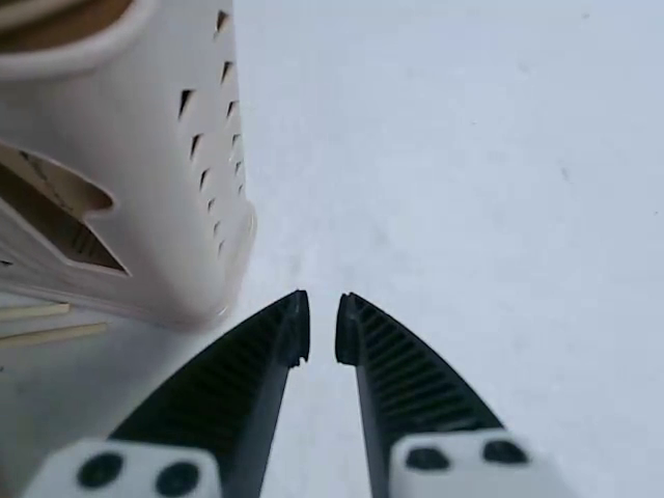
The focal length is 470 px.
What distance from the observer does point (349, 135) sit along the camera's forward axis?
26.5 centimetres

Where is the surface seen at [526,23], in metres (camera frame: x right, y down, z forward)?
(0.134, -0.146, 0.316)

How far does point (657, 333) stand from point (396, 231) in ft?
0.445

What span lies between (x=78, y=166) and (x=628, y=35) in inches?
14.29

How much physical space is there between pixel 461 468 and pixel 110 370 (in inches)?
6.81

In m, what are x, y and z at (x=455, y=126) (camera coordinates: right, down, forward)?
(0.076, -0.068, 0.274)

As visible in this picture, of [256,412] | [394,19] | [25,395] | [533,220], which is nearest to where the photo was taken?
[256,412]

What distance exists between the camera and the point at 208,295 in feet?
0.618

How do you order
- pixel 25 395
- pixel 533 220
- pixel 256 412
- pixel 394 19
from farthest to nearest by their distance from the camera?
pixel 394 19 → pixel 533 220 → pixel 25 395 → pixel 256 412

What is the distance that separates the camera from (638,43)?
0.318 metres

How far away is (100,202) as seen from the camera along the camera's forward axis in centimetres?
11.5

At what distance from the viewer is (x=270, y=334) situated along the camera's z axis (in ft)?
0.383

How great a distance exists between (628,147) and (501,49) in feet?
0.320

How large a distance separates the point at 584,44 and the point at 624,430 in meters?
0.241

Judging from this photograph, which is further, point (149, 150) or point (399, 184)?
point (399, 184)

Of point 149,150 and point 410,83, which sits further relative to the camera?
point 410,83

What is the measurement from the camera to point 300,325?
132mm

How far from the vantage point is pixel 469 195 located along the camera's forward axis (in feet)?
0.836

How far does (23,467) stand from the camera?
185 mm

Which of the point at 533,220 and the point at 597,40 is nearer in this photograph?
the point at 533,220

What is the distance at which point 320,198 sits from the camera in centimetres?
24.7

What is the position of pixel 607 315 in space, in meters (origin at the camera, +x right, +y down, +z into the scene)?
(0.139, 0.036, 0.233)

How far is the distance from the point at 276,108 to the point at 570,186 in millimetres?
170
